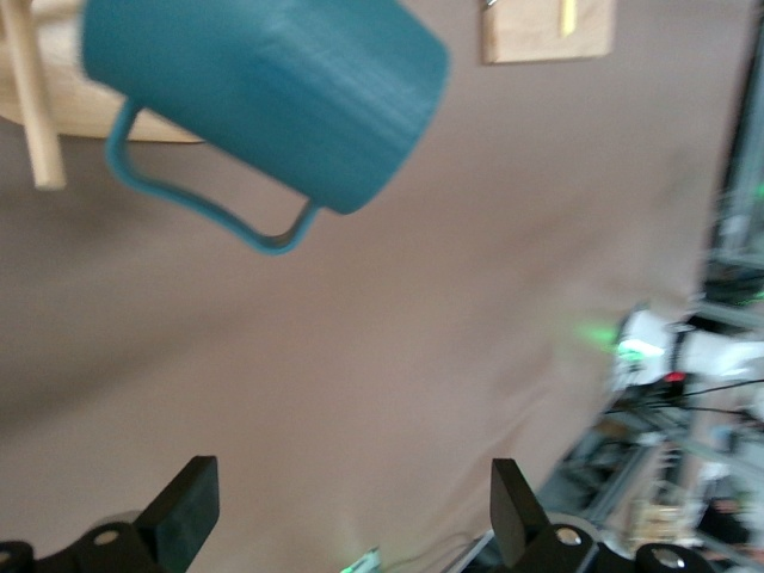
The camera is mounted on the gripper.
<question>In gripper terms, how much left/right and up/down until the tool tip points at the cup at pixel column 263, row 102? Use inches.</question>
<answer>Left: 1.1 in, up: 4.9 in</answer>
<question>Teleop question: on the wrist feed, do I drive up or down to aim at the rack peg at pixel column 31, row 108?</question>
<answer>Up</answer>
<question>How much does the wrist need to advance for the fingertips to be even with the rack peg at pixel column 31, row 108? Use inches.</question>
<answer>~5.1 in</answer>
<question>Estimate how far the rack peg at pixel column 31, row 108 sits to the left or right of the gripper tips. Use inches.</question>
<answer>Left: 8.1 in</answer>
